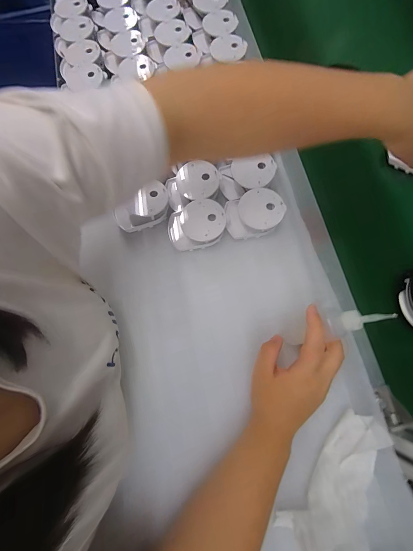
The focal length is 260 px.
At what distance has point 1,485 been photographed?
16.4 centimetres

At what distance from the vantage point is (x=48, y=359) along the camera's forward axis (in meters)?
0.227

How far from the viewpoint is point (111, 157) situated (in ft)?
0.655

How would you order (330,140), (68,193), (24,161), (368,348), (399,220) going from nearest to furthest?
(24,161) < (68,193) < (330,140) < (368,348) < (399,220)

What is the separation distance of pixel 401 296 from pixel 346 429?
0.191 metres

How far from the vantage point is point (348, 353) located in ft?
1.074

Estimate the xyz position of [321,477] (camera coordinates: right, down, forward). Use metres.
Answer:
(0.128, 0.226, 0.282)

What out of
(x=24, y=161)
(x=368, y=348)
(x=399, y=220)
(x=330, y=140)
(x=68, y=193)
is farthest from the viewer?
(x=399, y=220)

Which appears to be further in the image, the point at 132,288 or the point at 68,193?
the point at 132,288

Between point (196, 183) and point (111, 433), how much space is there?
328 millimetres

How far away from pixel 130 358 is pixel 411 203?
1.653ft

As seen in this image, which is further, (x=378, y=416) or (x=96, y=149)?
(x=378, y=416)

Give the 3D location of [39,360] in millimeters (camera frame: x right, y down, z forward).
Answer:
(-144, 73, 220)

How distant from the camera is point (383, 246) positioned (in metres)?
0.459

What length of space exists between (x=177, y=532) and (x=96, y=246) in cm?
34.4

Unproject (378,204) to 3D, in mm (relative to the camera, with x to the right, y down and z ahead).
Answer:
(304, -126, 455)

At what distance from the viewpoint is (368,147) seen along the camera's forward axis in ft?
1.424

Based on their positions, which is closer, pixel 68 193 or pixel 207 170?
pixel 68 193

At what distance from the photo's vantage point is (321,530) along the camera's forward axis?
10.15 inches

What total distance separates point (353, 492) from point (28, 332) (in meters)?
0.359

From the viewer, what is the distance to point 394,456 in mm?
276

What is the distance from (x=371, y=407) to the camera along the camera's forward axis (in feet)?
0.961

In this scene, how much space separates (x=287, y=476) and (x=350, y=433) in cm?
8.9
